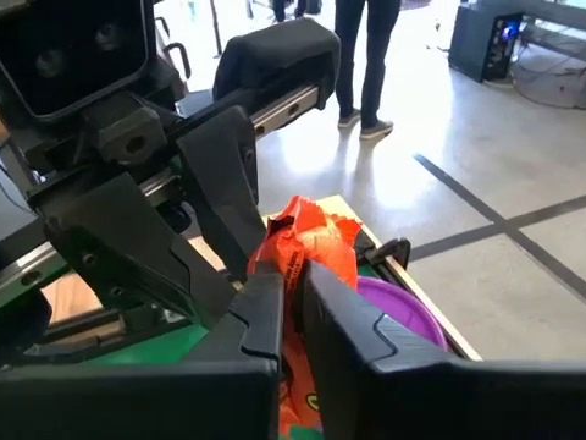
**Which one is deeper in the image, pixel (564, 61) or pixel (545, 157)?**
pixel (564, 61)

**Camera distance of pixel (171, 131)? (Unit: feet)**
0.5

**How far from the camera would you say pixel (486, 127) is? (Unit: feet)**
9.1

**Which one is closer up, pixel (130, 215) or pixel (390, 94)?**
pixel (130, 215)

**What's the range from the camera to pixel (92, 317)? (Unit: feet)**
1.9

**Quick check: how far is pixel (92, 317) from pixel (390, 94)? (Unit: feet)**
10.3

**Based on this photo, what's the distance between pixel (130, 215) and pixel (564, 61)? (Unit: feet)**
13.9

